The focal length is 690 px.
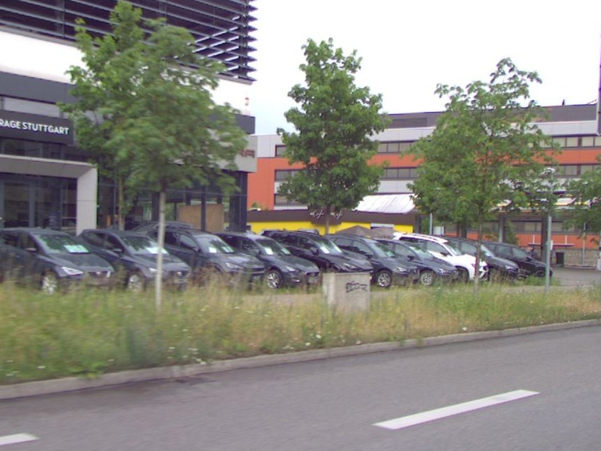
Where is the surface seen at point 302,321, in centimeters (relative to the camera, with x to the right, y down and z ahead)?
(2, 151, 1134)

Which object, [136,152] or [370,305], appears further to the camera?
[370,305]

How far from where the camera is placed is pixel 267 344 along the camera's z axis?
33.8ft

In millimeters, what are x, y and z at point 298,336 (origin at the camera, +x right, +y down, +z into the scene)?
(-58, 1652, 10688)

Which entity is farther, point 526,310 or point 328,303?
point 526,310

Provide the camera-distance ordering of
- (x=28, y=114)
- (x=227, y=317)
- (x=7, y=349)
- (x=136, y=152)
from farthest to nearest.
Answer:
(x=28, y=114) > (x=227, y=317) > (x=136, y=152) > (x=7, y=349)

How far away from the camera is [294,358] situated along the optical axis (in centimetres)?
1039

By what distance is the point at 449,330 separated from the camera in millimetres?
14007

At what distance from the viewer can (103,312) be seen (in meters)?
9.31

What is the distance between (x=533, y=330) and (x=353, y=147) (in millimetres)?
13013

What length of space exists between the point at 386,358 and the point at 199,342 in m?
3.05

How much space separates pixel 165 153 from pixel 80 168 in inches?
713

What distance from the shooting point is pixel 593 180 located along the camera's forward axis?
24.3 meters

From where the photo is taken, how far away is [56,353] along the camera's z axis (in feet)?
26.0

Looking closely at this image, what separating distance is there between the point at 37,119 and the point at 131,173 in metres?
17.8

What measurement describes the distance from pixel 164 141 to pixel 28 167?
18.6m

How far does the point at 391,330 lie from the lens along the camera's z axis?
12692 millimetres

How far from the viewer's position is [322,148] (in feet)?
98.3

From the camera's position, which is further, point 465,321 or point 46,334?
point 465,321

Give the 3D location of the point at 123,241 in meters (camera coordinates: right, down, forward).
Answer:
(-4.70, 0.41, 17.88)

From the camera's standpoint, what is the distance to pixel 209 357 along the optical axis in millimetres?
9278

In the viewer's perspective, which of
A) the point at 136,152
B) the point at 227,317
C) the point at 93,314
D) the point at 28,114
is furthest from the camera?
the point at 28,114

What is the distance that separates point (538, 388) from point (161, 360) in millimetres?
4657
